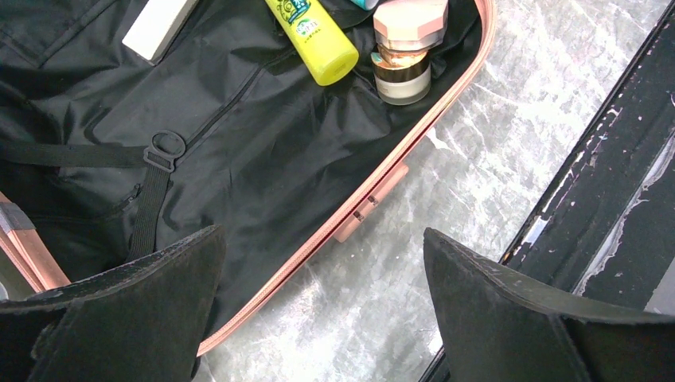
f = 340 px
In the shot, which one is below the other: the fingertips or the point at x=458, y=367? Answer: In the shot, the point at x=458, y=367 is below the fingertips.
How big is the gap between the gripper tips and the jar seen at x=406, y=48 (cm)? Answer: Close to 23.4 cm.
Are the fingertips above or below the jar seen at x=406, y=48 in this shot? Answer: In the shot, the fingertips are below the jar seen at x=406, y=48.
